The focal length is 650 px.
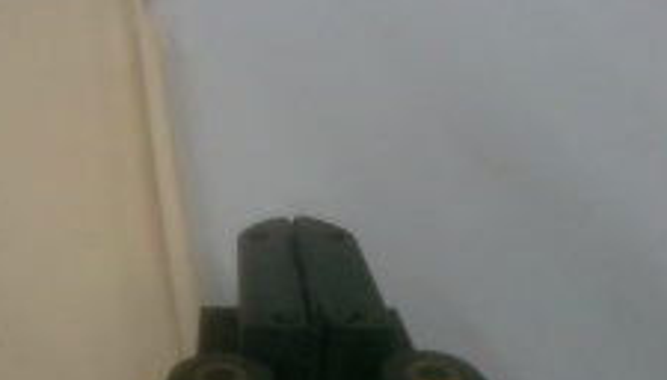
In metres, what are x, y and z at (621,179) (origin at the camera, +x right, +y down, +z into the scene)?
(0.065, -0.002, 0.160)

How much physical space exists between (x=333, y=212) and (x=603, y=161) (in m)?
0.065

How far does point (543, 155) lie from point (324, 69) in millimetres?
55

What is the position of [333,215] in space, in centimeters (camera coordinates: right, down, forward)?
(0.0, 0.6, 14.4)

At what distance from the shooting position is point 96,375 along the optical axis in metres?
0.118

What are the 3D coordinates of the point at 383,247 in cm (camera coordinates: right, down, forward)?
(1.0, 1.3, 14.2)

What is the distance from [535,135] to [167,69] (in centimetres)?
8.8

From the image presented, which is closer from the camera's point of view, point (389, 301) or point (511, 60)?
point (389, 301)

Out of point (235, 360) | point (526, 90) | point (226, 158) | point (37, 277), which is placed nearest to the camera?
point (235, 360)

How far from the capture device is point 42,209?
0.131 meters

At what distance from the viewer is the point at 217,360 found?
0.074 m

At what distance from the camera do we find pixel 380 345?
78 millimetres

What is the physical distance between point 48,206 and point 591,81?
13.3 centimetres

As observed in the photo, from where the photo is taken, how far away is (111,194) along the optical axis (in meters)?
0.135

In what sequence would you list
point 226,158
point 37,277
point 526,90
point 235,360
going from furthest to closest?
point 526,90 → point 226,158 → point 37,277 → point 235,360

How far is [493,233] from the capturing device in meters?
0.148

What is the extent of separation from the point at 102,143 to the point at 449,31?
9.1 cm

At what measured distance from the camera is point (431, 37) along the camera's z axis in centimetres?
16.9

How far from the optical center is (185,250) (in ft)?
0.431

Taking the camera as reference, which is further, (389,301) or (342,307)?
(389,301)

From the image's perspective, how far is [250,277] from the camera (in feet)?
0.287

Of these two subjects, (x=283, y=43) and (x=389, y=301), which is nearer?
(x=389, y=301)
